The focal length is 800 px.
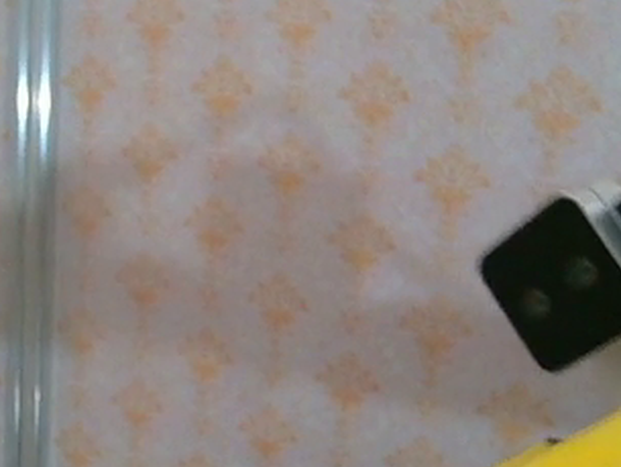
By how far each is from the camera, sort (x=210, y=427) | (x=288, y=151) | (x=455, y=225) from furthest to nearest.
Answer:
(x=210, y=427) → (x=288, y=151) → (x=455, y=225)

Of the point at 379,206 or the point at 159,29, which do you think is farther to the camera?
the point at 159,29

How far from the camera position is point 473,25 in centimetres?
63.8

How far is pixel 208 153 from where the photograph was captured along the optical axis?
2.400ft

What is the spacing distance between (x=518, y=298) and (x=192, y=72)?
21.56 inches

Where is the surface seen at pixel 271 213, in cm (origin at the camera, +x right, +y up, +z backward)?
(-3.5, 1.7, -71.2)

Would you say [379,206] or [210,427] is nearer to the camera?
[379,206]

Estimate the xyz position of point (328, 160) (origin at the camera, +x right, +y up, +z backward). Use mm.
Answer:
(15, 61, -689)

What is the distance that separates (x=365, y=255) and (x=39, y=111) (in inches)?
13.88

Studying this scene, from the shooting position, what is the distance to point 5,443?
2.641ft

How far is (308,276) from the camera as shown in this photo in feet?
2.307

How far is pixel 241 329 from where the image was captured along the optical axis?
73.1 centimetres

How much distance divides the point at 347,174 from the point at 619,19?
23.3cm

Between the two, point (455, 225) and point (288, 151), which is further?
point (288, 151)

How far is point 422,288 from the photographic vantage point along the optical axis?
666mm

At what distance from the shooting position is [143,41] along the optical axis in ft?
2.454

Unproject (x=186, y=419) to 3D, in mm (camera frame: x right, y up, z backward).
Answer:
(-121, -180, -759)

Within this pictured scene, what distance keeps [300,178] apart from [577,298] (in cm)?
48.7

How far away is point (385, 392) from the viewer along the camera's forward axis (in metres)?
0.684

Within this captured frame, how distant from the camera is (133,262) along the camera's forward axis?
76.8 centimetres

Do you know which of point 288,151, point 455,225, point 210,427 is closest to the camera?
point 455,225

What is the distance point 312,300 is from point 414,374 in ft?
0.356

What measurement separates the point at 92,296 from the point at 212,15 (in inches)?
11.56
